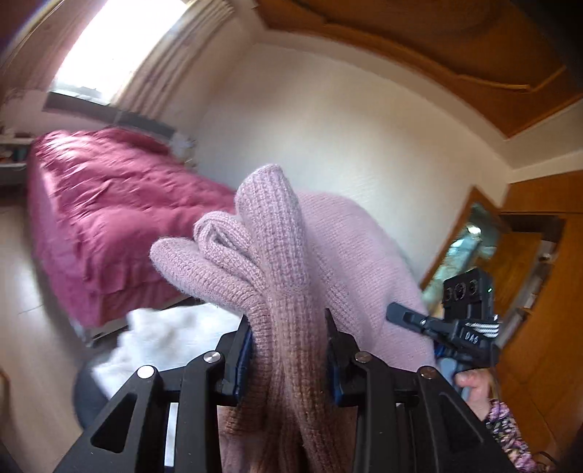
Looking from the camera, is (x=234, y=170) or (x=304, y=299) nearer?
(x=304, y=299)

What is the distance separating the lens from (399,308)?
7.10 inches

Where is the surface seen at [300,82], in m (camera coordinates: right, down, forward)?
(0.188, -2.437, 2.484)

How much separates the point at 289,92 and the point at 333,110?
0.695 metres

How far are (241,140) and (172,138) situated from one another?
1.000 m

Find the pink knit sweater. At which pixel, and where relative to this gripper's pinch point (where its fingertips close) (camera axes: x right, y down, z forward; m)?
(277, 255), offset (-0.004, -0.035, -0.031)

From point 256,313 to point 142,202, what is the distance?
34.31 inches

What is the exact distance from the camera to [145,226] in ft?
1.996

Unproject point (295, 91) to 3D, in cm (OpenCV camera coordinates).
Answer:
(11.5, -228.7, 253.0)

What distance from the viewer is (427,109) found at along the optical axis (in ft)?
6.709

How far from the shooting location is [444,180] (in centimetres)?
219.0

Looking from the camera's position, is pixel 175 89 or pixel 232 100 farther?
pixel 232 100

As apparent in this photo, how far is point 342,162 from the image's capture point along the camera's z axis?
2.543 m

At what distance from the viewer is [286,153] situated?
2.723m

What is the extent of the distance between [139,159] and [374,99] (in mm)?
2762

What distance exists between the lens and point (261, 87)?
2.634 metres

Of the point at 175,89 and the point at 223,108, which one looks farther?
the point at 223,108

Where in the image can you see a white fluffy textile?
(175, 338)

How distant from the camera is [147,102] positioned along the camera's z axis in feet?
6.362
